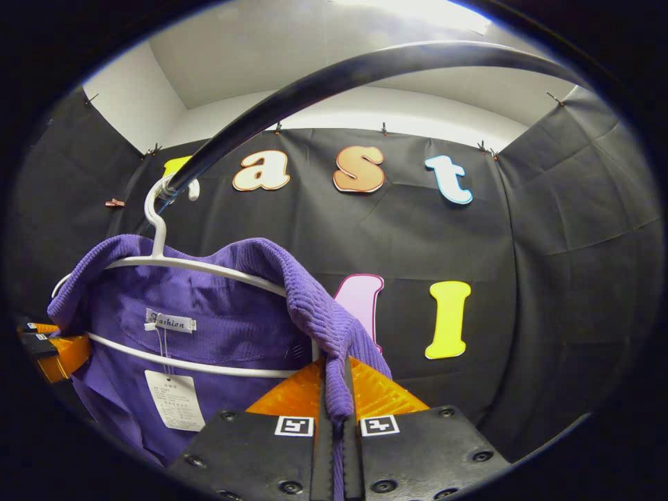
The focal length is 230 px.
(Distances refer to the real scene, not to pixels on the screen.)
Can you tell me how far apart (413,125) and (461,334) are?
4.104ft

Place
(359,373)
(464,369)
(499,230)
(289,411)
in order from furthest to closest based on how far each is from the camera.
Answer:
(499,230) > (464,369) > (359,373) > (289,411)

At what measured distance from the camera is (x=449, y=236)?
27.98 inches

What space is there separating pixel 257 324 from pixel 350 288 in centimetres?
51.3

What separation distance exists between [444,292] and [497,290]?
24.2 cm

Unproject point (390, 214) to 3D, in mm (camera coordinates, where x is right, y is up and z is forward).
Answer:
(191, 137, 729)

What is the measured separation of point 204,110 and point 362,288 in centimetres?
194.3

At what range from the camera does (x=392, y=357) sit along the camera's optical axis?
1.972 ft

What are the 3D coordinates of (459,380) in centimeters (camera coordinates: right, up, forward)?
(43.9, -50.9, 56.4)

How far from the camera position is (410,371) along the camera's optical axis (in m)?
0.585

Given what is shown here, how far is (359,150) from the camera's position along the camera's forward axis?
2.638ft

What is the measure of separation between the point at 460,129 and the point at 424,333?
1.476 meters

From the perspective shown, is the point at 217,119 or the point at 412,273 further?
the point at 217,119

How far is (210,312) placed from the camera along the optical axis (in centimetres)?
16.0

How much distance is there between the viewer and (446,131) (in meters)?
1.083

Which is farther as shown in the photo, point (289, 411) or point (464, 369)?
point (464, 369)

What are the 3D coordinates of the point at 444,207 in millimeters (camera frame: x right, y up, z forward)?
(407, 184, 744)

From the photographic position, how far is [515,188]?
728 millimetres

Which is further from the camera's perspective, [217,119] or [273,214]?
[217,119]

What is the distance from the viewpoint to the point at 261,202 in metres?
0.731

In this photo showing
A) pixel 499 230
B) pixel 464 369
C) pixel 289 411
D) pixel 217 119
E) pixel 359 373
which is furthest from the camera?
pixel 217 119

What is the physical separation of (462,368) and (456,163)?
93.5cm

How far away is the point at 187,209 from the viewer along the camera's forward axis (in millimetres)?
718
